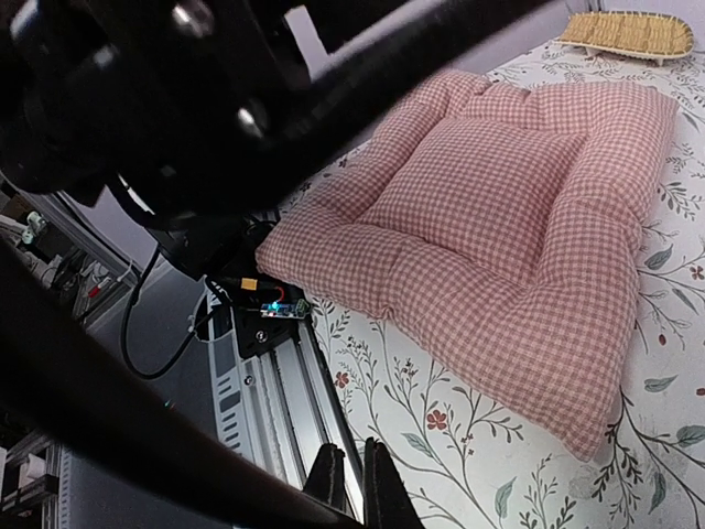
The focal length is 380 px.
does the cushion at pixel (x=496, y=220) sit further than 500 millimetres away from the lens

no

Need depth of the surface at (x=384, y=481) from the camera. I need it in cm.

about 7.1 centimetres

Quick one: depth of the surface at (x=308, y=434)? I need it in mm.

about 290 millimetres

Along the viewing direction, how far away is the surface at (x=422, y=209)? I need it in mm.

about 312 millimetres

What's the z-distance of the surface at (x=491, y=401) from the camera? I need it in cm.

about 24.3 centimetres

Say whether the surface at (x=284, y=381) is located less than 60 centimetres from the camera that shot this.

yes

